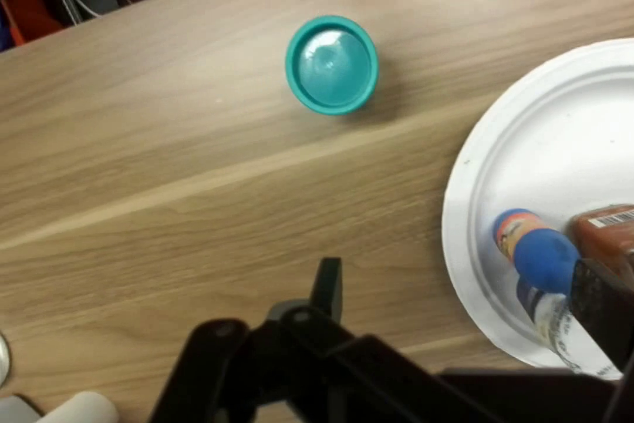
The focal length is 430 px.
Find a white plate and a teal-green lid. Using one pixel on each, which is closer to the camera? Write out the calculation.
White plate: pixel (619, 127), depth ≈ 27.4 cm
Teal-green lid: pixel (331, 56), depth ≈ 23.5 cm
Comparison: 23.5 < 27.4
Closer to the camera: teal-green lid
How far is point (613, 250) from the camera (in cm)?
22.5
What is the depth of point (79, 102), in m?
0.306
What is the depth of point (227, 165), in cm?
30.6
